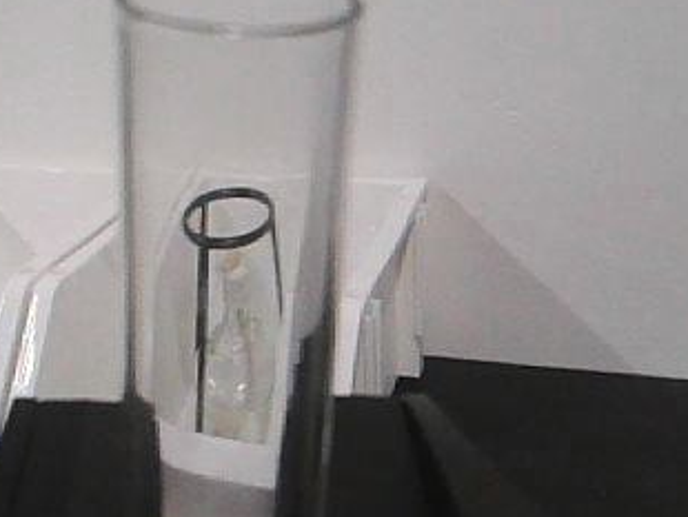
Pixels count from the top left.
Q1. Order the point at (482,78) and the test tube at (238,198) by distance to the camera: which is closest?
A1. The test tube at (238,198) is closest.

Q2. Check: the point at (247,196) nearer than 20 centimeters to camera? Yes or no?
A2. Yes

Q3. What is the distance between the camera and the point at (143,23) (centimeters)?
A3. 10.0 centimeters, roughly.

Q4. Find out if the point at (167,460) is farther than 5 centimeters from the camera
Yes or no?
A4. Yes

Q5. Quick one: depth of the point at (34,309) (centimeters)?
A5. It's roughly 49.7 centimeters from the lens.

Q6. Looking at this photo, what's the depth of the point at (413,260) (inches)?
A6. The depth is 24.0 inches.

